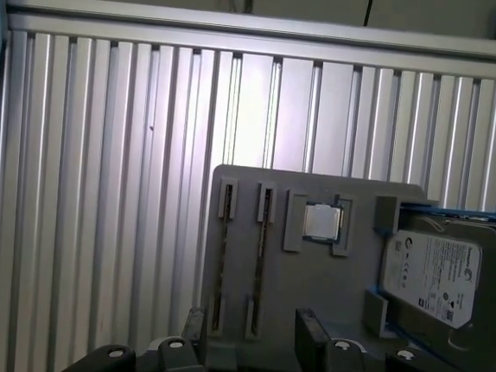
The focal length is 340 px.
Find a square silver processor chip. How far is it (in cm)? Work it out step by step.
Location: (324, 222)
Edges: (319, 241), (324, 204)
Size in pixels = sqrt((324 - 319)**2 + (241 - 204)**2) = 37 px
Physical size ~ 3.5 cm
Depth = focal length * physical size / size in pixels = 340 * 3.5 / 37 = 32.2 cm
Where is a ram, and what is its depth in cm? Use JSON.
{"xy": [261, 259], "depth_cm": 32.8}
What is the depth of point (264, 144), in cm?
33.3
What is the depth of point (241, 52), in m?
0.328
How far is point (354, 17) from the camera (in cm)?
33.5
